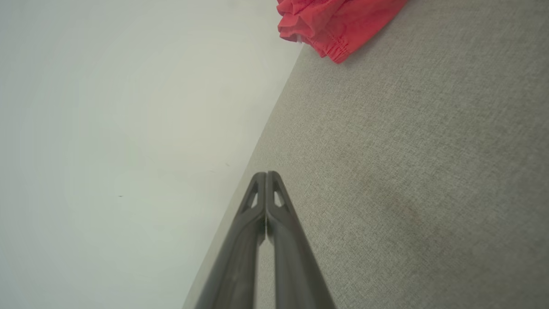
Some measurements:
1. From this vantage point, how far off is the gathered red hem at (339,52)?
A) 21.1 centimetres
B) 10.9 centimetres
A
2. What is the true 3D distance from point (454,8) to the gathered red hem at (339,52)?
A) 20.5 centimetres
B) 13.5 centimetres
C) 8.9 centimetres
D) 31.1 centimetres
C
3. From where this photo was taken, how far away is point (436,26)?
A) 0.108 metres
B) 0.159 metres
B
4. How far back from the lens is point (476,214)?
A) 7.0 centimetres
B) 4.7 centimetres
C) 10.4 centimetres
C
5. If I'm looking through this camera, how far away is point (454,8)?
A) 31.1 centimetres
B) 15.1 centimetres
B
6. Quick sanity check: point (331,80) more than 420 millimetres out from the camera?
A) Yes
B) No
B
